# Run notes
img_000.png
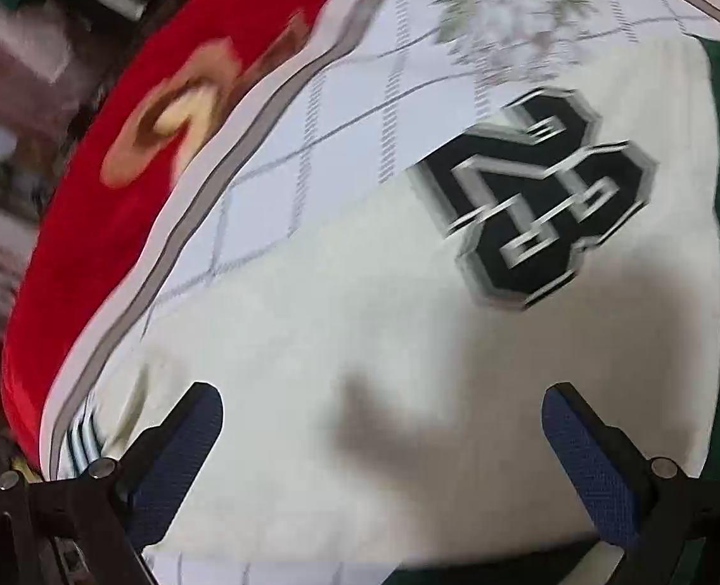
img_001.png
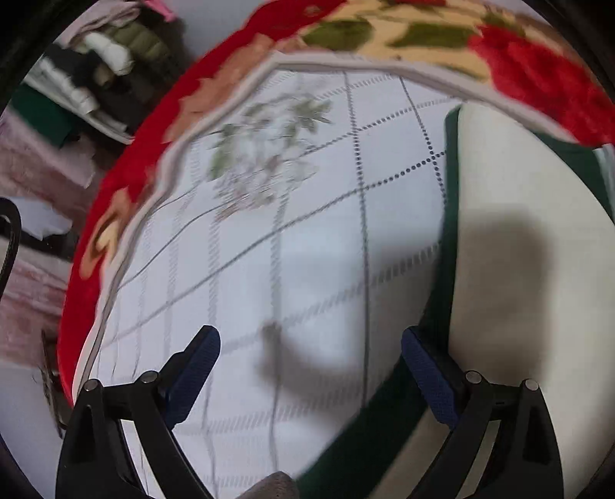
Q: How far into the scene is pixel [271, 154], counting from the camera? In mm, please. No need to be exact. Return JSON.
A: {"value_mm": 175}
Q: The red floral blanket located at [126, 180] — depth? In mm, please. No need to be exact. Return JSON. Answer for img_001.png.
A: {"value_mm": 258}
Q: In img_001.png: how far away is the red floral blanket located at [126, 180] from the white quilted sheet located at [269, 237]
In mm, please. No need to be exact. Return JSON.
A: {"value_mm": 286}
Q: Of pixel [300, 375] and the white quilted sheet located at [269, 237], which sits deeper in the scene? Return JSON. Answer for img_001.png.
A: {"value": "white quilted sheet located at [269, 237]"}
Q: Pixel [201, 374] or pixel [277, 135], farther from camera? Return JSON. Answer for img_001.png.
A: {"value": "pixel [277, 135]"}
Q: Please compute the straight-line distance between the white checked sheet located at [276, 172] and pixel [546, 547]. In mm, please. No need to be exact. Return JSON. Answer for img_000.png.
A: {"value_mm": 256}
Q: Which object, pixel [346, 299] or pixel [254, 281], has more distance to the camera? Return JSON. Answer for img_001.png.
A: {"value": "pixel [254, 281]"}
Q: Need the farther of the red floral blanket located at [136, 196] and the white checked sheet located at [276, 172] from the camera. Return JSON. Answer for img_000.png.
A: {"value": "red floral blanket"}
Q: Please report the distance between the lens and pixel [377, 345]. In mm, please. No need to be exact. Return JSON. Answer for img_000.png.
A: {"value_mm": 192}
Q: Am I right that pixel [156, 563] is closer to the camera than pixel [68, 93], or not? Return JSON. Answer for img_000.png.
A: {"value": true}
